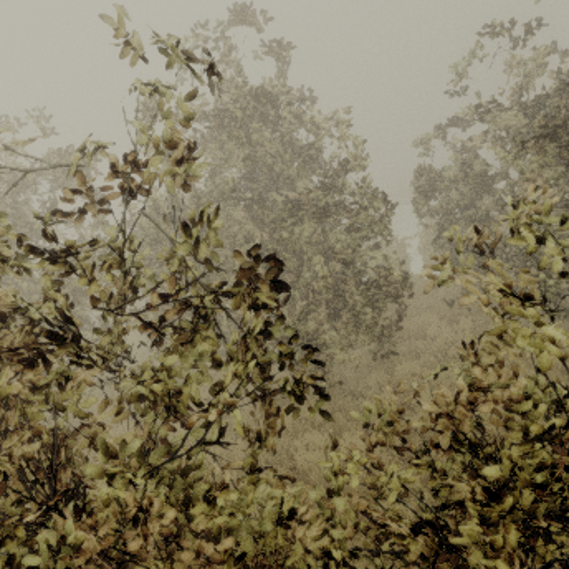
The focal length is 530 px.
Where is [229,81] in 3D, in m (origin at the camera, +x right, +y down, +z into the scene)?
(-0.95, -3.49, 8.59)

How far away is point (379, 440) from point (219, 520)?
0.85 m

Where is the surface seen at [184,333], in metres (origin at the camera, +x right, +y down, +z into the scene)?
(-0.53, 0.24, 2.79)

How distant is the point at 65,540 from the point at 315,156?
792cm

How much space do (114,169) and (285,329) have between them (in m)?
1.21

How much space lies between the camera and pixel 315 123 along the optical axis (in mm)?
9926

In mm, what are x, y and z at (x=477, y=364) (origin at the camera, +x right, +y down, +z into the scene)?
(796, 312, 2393)

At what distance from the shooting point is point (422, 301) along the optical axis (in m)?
13.5

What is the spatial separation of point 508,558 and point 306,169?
8.45 meters

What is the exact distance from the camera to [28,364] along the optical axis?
2355mm

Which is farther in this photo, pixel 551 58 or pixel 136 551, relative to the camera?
pixel 551 58

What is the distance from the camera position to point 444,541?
2.08 metres

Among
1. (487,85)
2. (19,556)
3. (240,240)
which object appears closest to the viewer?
(19,556)

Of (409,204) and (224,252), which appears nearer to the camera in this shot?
(224,252)

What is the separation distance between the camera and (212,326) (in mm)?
2634

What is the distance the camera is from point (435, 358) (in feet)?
35.6

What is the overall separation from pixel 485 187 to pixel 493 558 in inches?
379

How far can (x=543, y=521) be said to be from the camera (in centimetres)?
178

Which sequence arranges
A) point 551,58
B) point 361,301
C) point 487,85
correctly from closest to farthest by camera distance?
point 361,301, point 551,58, point 487,85

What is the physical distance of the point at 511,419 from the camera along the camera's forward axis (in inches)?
89.2

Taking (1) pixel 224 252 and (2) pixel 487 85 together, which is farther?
(2) pixel 487 85
